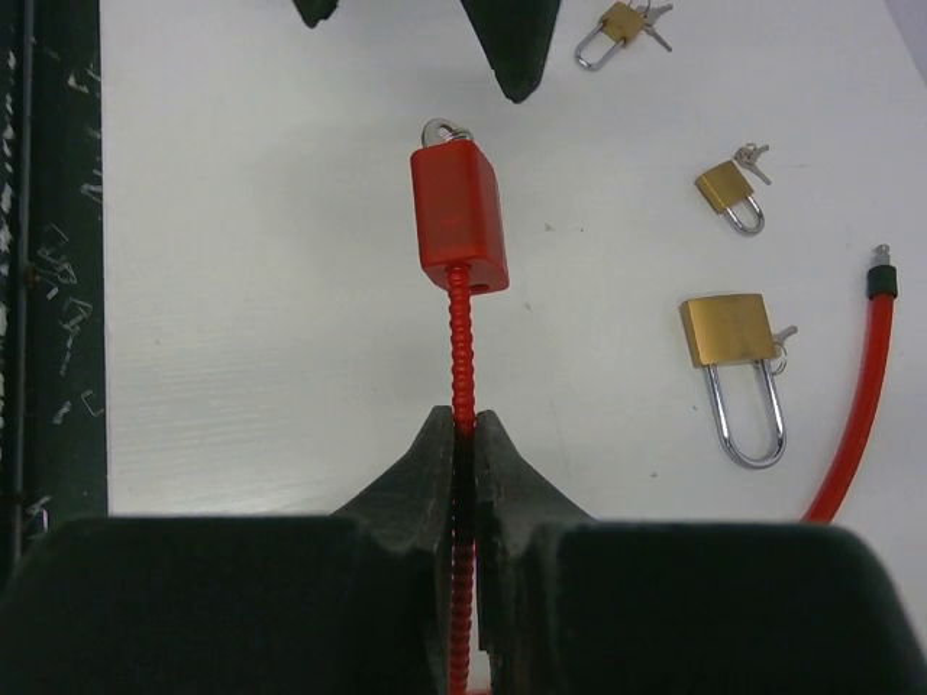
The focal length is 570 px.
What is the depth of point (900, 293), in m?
0.44
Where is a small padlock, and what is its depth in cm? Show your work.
Pixel: (722, 184)
Opposite edges: (711, 169), (757, 233)
Apparent size = sqrt((757 - 711)^2 + (233 - 169)^2) = 79 px
Real size ≈ 5.8 cm
Depth = focal length * real size / apparent size = 570 * 5.8 / 79 = 41.8 cm
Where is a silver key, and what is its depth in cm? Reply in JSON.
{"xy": [748, 152], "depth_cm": 44.6}
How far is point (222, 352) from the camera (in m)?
0.30
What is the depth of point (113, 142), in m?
0.33
